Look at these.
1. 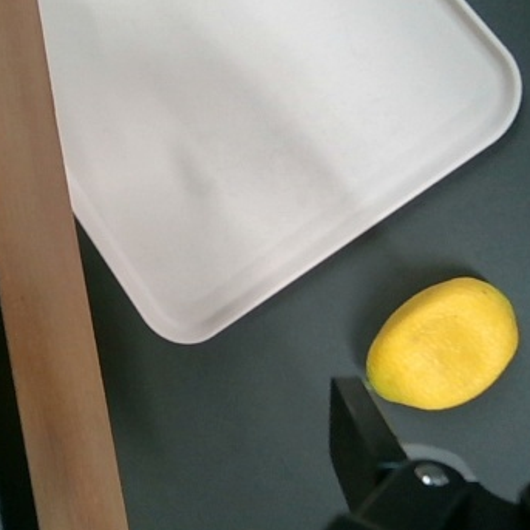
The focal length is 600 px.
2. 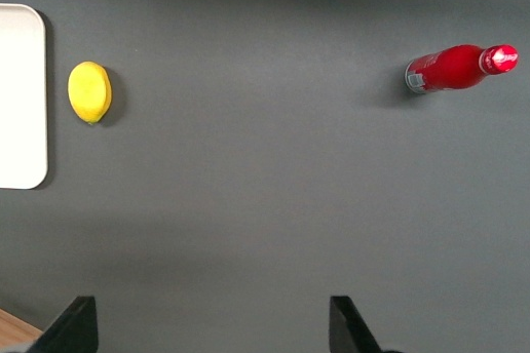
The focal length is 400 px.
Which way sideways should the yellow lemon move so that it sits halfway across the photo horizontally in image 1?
Left.
